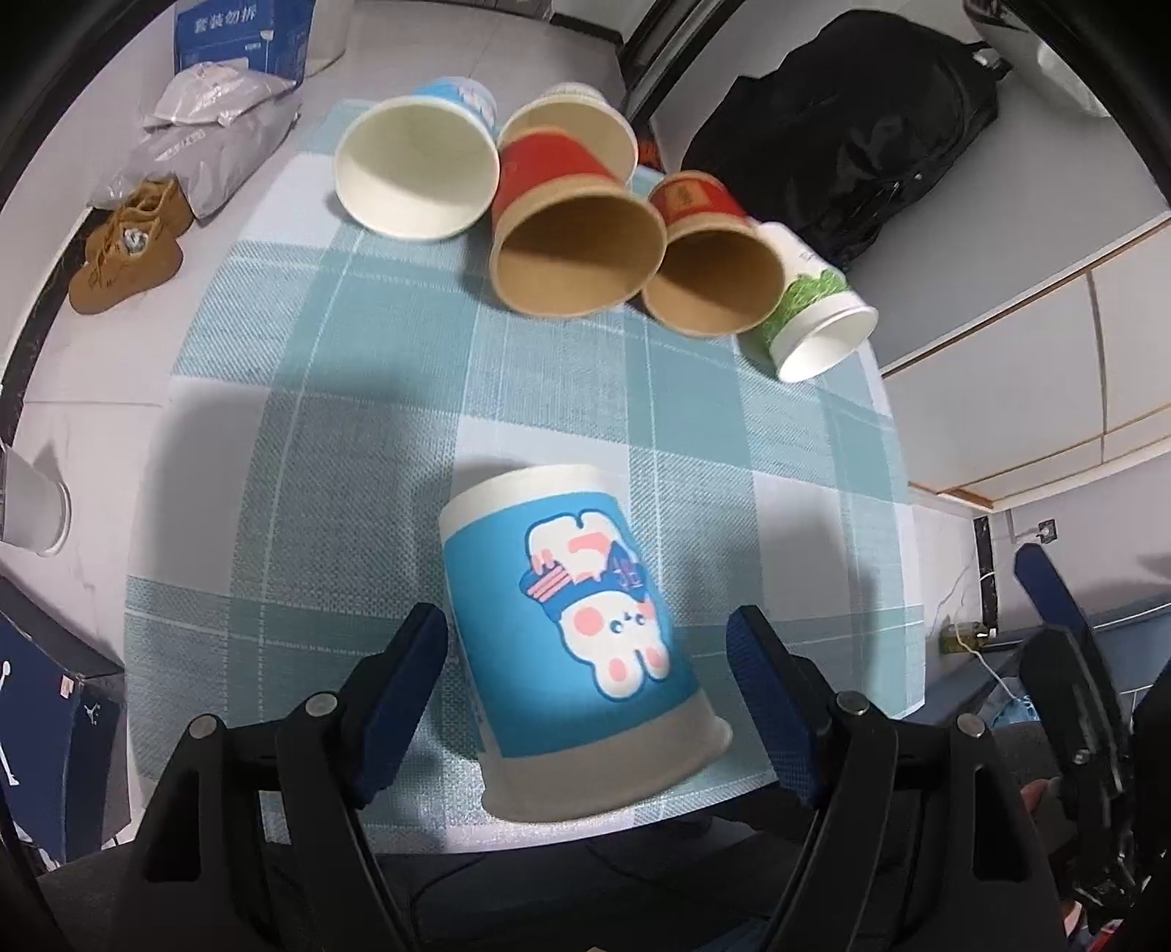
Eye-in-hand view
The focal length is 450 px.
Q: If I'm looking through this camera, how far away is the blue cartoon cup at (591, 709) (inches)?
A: 3.4 in.
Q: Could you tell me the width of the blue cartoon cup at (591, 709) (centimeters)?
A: 5.0 cm.
